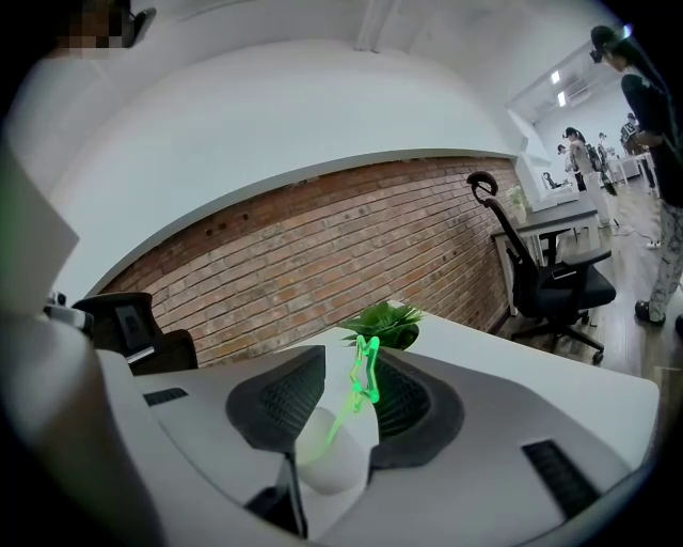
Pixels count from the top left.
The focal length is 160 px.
How far away does the spot at (x=438, y=155) sit from the point where this was shot?
A: 89.0 centimetres
B: 188.7 centimetres
C: 399.8 centimetres
D: 847.4 centimetres
Answer: A
Calculate the distance from the spot at (x=358, y=186) to the spot at (x=368, y=266).
A: 27.7 centimetres
B: 43.3 centimetres
Answer: B
How far off is the spot at (x=358, y=186) from whoever took this picture?
A: 51.6 centimetres
B: 32.9 centimetres
C: 80.8 centimetres
Answer: C
Which has the larger distance to the camera, the spot at (x=368, y=266) or the spot at (x=459, y=266)?
A: the spot at (x=368, y=266)
B: the spot at (x=459, y=266)
Answer: B
